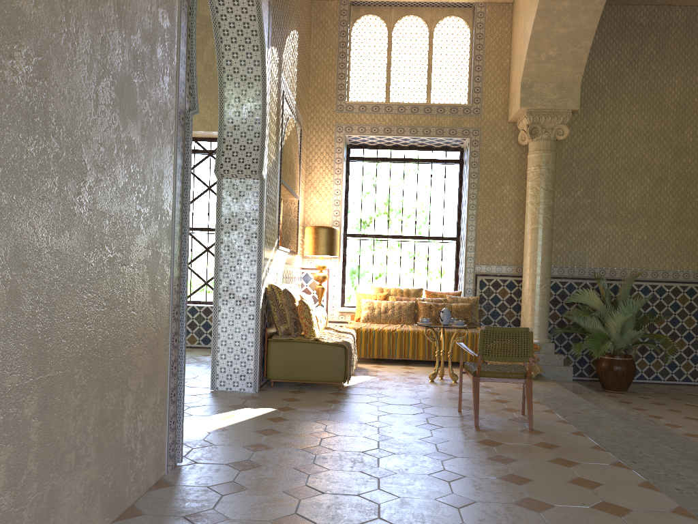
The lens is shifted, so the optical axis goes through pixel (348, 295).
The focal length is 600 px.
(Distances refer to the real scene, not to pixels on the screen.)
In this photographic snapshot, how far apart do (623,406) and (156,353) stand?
312 inches

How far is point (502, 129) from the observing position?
44.3ft

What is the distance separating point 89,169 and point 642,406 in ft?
33.6

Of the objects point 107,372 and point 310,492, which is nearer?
point 107,372

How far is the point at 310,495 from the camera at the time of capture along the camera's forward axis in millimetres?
4728

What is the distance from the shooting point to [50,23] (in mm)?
3083

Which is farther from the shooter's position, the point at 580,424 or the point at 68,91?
the point at 580,424

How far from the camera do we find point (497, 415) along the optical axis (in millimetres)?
7903

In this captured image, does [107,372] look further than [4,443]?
Yes

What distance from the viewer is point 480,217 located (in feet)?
44.5

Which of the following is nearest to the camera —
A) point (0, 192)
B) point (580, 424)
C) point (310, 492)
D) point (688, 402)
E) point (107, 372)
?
point (0, 192)

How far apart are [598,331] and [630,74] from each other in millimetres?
6026

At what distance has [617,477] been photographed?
5464 mm

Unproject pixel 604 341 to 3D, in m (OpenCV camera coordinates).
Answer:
(4.87, 0.87, 11.47)

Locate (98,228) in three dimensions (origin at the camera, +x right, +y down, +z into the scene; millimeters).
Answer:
(-1533, -413, 3693)

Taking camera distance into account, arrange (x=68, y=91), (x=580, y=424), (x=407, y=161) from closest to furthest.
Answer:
(x=68, y=91), (x=580, y=424), (x=407, y=161)

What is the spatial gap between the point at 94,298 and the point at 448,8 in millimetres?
12588

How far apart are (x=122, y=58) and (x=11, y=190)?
5.07ft

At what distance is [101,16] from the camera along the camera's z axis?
3.63 metres

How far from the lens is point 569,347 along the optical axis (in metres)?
13.5

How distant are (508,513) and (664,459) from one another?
102 inches

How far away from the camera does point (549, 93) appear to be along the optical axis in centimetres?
1233

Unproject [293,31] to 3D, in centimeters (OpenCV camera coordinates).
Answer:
(-102, -484, 1108)
